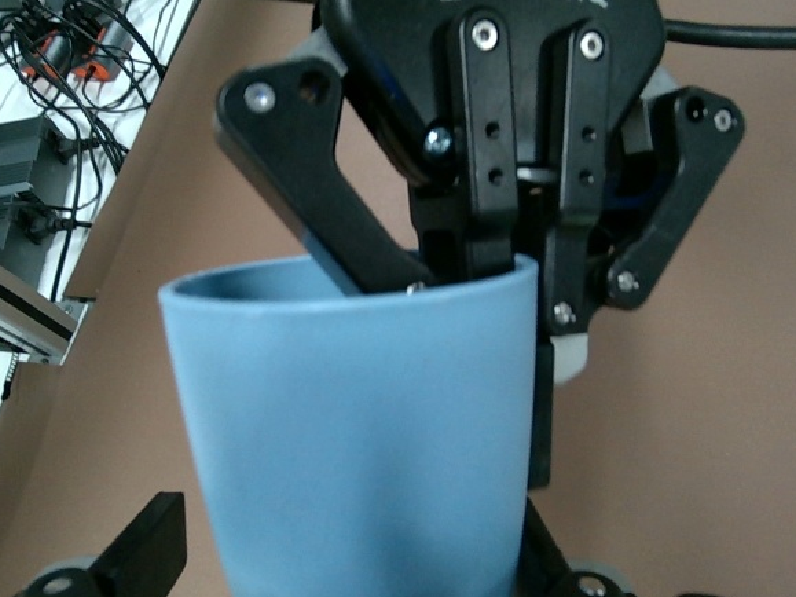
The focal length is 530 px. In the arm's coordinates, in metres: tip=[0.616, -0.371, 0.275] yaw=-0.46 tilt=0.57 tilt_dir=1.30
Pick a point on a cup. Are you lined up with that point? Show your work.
Cup: pixel (356, 424)
Spot straight below the gripper: (344, 504)
Gap right in the image ≈ 0.018 m
Gap up in the image ≈ 0.004 m
Image right, in the arm's axes = (cos(yaw), sin(yaw)) = (cos(-0.46), sin(-0.46)) = (0.896, -0.444)
Image up, in the arm's axes = (-sin(yaw), cos(yaw)) = (0.444, 0.896)
Move = gap right × image right + gap up × image up = 0.018 × (0.896, -0.444) + 0.004 × (0.444, 0.896) = (0.018, -0.004) m
Target = tip + move = (0.616, -0.371) + (0.018, -0.004) = (0.634, -0.375) m
Distance to move = √(0.018² + (-0.004)²) = 0.018 m
Lined up (within 0.02 m)? 0.018 < 0.02, so yes
